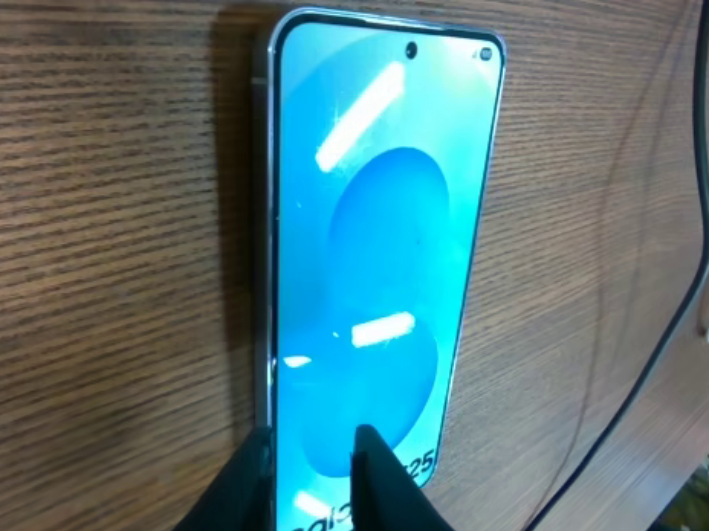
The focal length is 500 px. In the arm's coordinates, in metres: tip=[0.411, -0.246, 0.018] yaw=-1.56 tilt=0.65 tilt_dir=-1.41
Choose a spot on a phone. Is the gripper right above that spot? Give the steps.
Phone: at (375, 86)
Where the gripper would land: (255, 397)
Error right in the image ≈ 0.027 m
Error up in the image ≈ 0.066 m
Image right, in the arm's axes = (cos(yaw), sin(yaw)) = (cos(-1.56), sin(-1.56)) = (0.011, -1.000)
Image up, in the arm's axes = (-sin(yaw), cos(yaw)) = (1.000, 0.011)
Move = error right × image right + error up × image up = 0.027 × (0.011, -1.000) + 0.066 × (1.000, 0.011) = (0.066, -0.026) m
Target = tip + move = (0.411, -0.246) + (0.066, -0.026) = (0.477, -0.272) m
Length of the move = √(0.066² + (-0.026)²) = 0.071 m
Lined up (within 0.02 m)? 0.071 ≥ 0.02, so no
